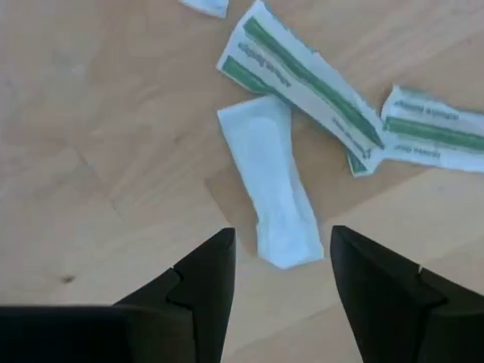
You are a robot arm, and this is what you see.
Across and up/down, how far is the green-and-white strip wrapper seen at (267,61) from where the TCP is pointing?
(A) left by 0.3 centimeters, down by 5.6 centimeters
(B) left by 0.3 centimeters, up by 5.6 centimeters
(B)
